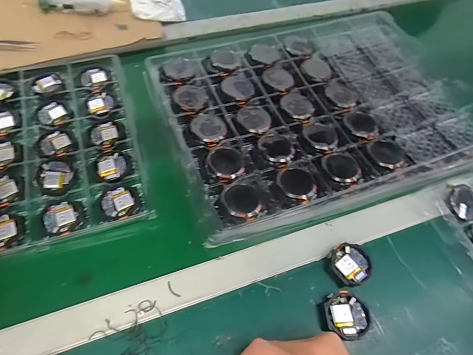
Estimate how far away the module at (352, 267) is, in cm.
36.0
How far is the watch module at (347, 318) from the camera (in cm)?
33.4
